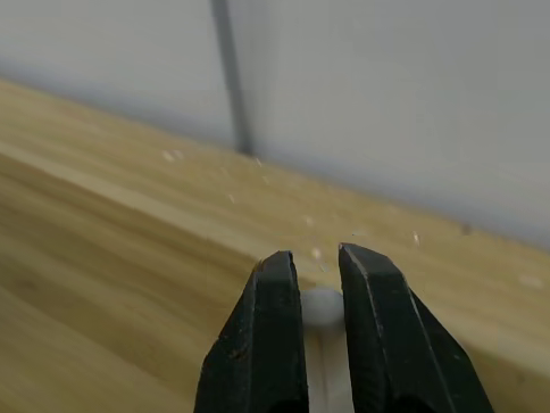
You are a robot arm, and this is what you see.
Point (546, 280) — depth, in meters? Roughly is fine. 0.16 meters
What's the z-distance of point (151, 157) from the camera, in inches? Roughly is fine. 9 inches
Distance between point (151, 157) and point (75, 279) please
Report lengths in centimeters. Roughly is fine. 8 centimeters
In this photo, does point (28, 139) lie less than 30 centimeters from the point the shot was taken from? yes
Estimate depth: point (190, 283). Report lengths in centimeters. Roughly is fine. 17 centimeters
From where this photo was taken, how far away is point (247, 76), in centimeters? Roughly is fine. 22 centimeters
